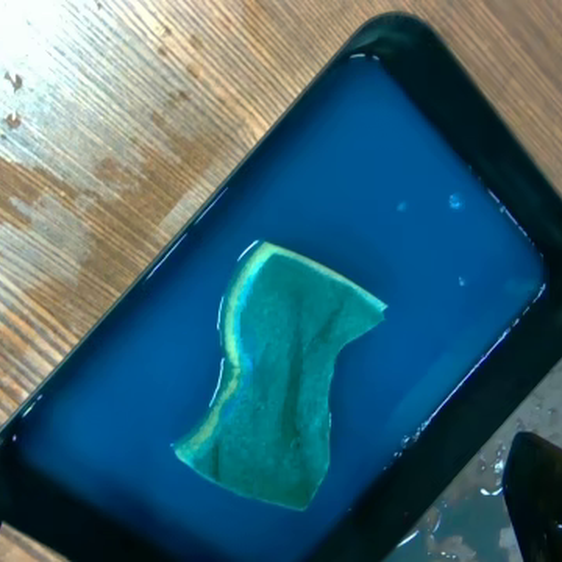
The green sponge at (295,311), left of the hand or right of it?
right

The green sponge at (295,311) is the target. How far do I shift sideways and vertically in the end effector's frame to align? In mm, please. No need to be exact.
20 mm right / 40 mm down

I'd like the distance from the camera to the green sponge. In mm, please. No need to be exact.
approximately 228 mm

